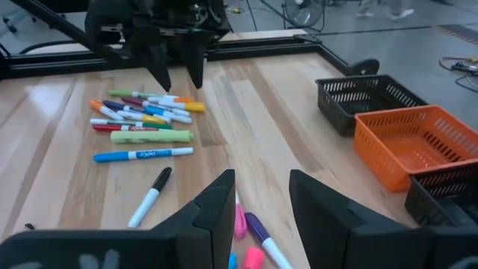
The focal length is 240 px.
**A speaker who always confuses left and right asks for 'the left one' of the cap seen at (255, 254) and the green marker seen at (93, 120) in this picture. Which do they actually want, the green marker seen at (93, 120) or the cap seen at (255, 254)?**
the cap

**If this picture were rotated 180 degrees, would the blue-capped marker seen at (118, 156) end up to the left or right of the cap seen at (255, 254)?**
right

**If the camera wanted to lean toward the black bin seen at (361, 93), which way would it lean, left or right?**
right

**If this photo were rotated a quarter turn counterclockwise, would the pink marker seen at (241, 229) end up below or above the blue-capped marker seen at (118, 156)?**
above

